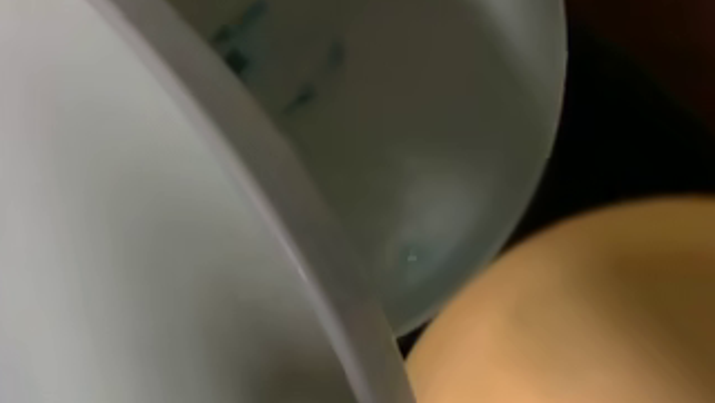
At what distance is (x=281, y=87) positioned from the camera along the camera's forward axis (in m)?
0.238

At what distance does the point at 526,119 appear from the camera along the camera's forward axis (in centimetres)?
21.4

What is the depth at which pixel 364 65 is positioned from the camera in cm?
23.3

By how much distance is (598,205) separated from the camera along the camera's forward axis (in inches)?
9.11

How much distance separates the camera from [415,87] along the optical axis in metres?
0.228

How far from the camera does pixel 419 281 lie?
0.705 ft

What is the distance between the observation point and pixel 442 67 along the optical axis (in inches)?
8.87

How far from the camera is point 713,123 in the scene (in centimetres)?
24.3

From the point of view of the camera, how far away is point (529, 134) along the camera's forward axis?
0.700ft
